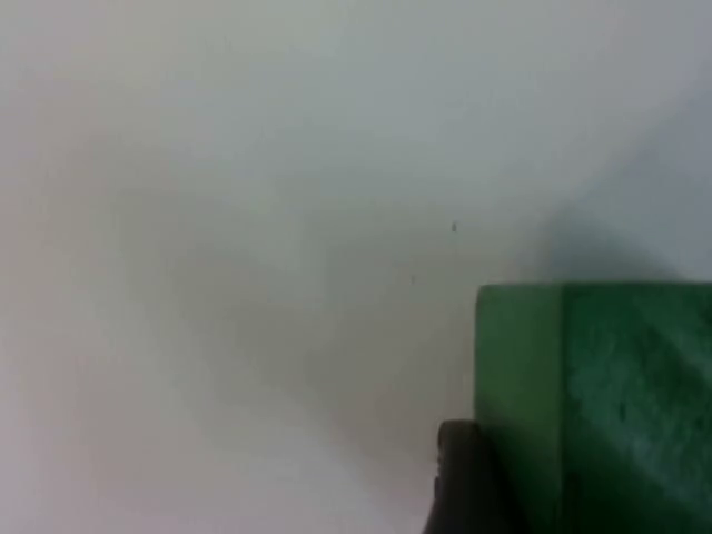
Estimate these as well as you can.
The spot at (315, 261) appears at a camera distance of 5.4 inches.
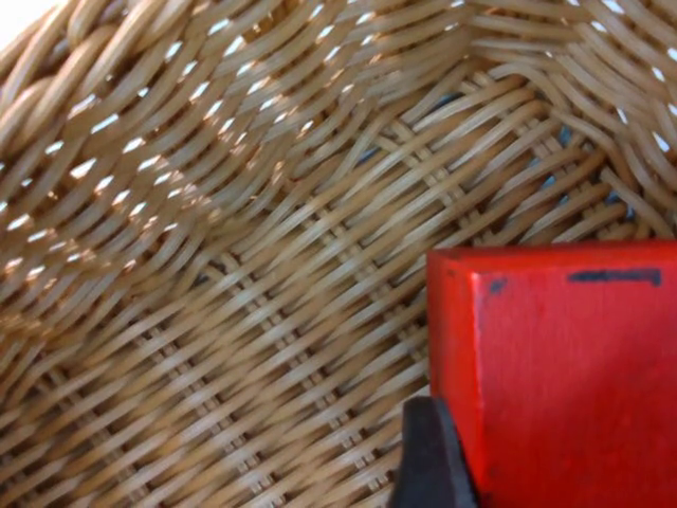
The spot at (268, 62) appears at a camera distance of 4.7 inches.
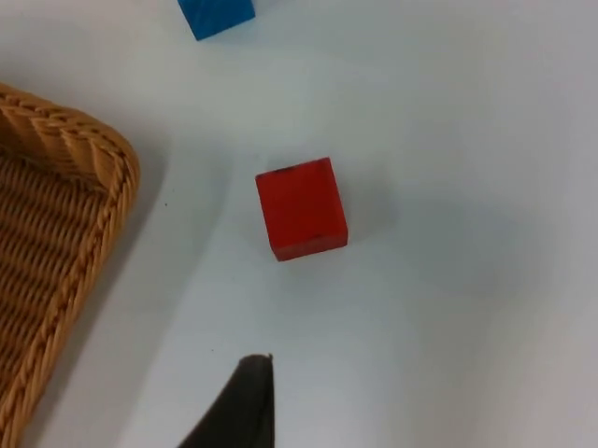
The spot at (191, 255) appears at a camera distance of 15.7 inches.
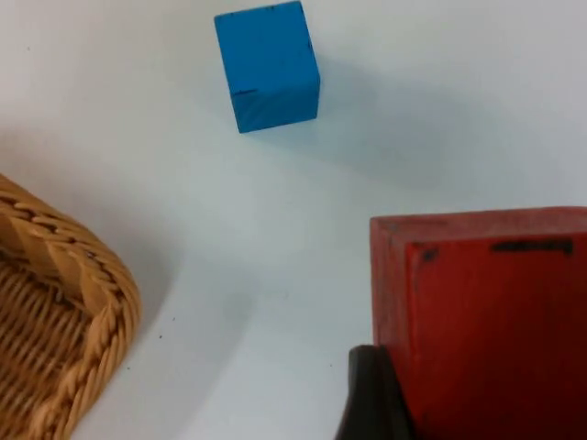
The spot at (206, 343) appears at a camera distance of 12.4 inches.
